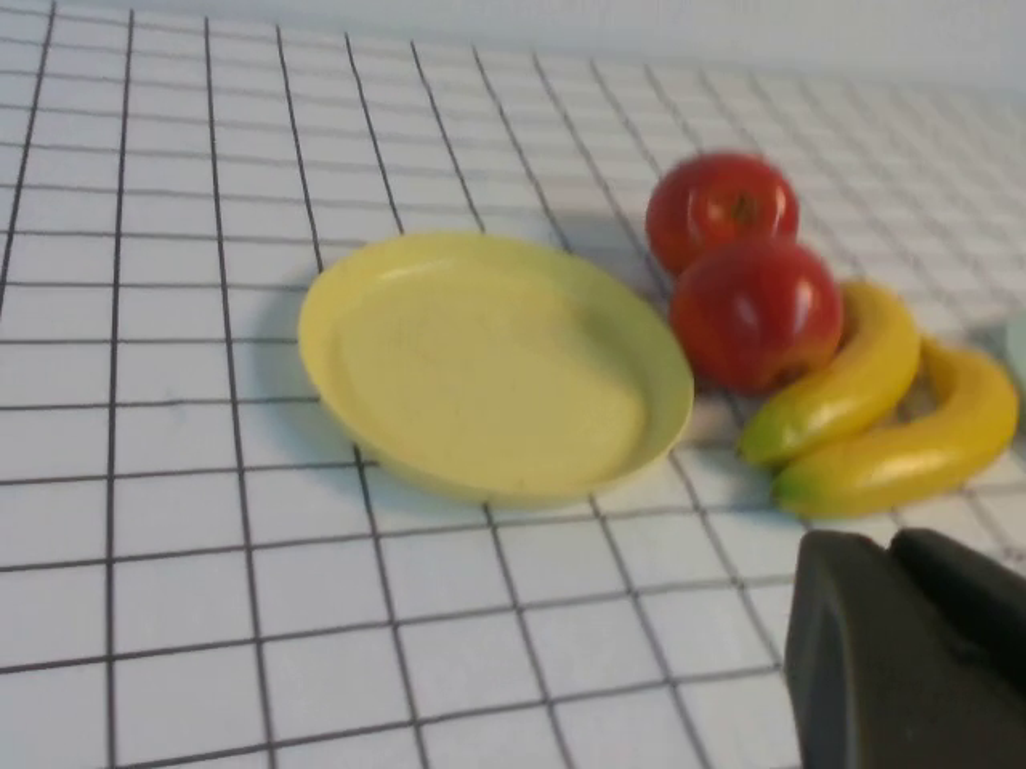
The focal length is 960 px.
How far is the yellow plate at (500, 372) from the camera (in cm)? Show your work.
Actual span: about 18.3 cm
Edges: (300, 343), (692, 397)
Span in pixels = sqrt((692 - 300)^2 + (397 - 343)^2) = 396 px
Depth = focal length * actual span / span in pixels = 960 * 18.3 / 396 = 44.4 cm
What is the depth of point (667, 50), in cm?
78.8
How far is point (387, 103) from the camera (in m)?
0.633
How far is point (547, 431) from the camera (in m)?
0.441
